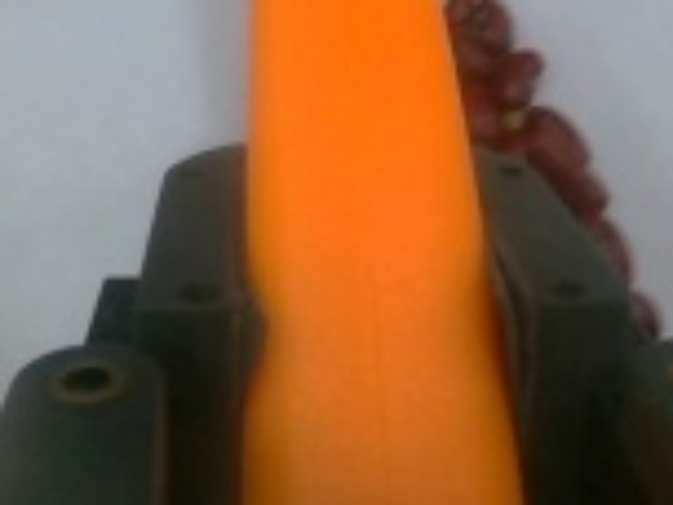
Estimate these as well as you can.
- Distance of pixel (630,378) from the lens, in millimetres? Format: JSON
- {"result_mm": 71}
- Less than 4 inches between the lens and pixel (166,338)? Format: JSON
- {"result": true}
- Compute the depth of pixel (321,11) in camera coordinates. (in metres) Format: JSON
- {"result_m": 0.085}
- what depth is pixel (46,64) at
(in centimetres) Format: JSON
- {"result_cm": 20.4}
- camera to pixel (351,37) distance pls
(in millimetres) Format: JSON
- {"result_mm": 84}
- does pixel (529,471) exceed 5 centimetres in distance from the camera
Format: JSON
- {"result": true}
